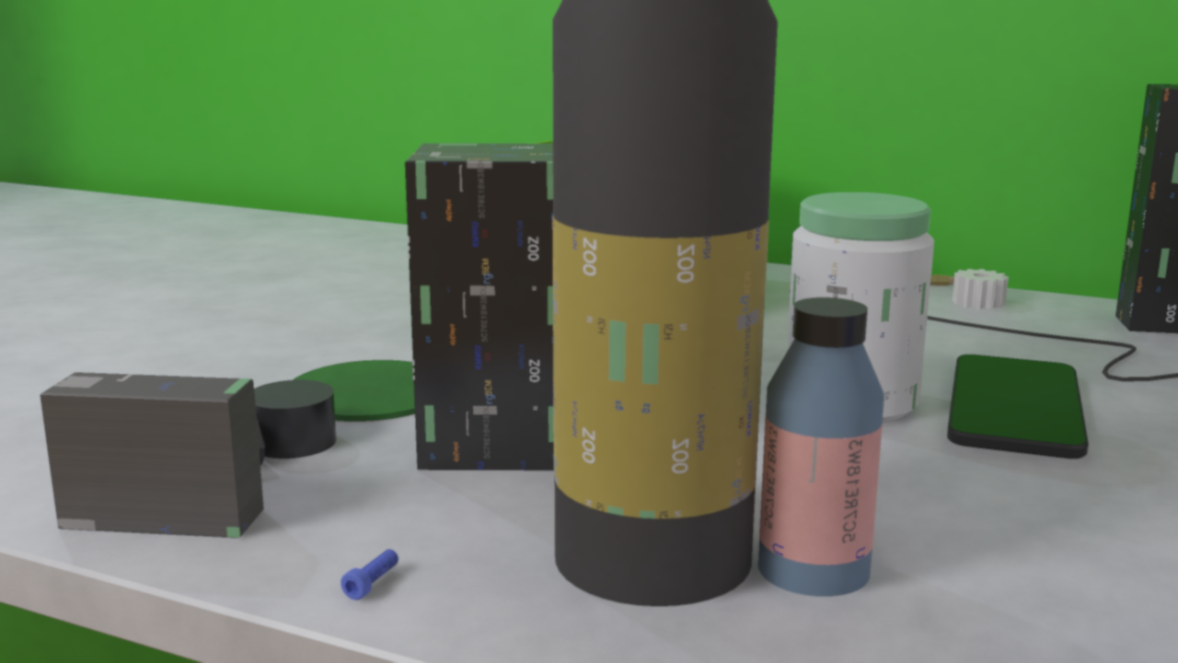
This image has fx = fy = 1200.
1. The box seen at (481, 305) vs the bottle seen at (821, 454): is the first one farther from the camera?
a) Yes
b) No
a) Yes
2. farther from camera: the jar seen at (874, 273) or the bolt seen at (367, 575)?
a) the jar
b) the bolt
a) the jar
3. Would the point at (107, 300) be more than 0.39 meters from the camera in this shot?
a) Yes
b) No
a) Yes
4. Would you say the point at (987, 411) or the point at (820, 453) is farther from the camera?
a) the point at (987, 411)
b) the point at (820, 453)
a) the point at (987, 411)
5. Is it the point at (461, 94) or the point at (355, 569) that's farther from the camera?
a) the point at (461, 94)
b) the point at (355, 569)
a) the point at (461, 94)
